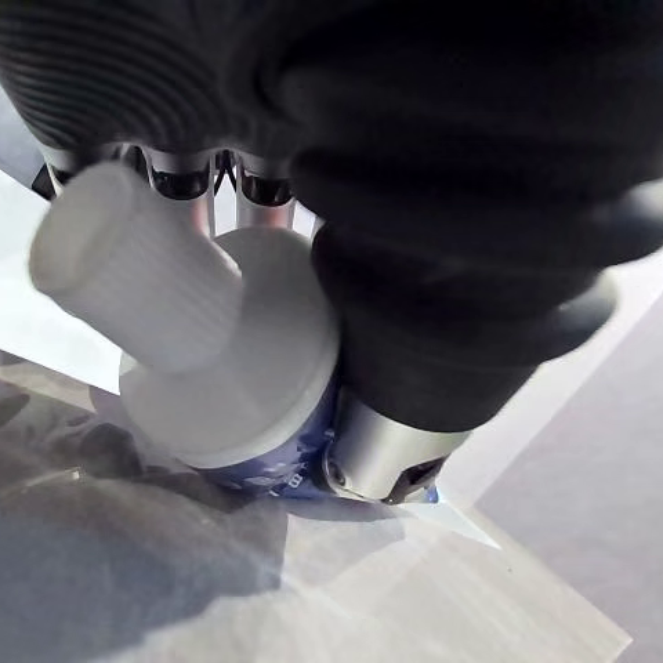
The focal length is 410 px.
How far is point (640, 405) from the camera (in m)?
0.889
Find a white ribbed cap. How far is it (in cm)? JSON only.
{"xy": [118, 261], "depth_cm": 6.6}
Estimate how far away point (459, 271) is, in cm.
4.5
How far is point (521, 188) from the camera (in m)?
0.037
